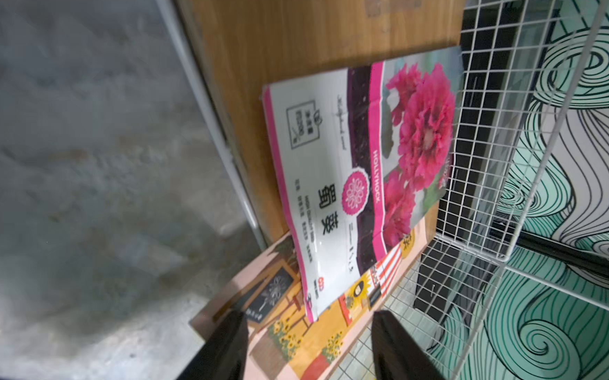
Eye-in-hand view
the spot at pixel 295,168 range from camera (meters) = 0.097
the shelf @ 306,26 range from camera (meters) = 0.090
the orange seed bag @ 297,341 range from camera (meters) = 0.132
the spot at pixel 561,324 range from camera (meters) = 0.517
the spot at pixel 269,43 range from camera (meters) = 0.083
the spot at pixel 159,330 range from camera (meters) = 0.094
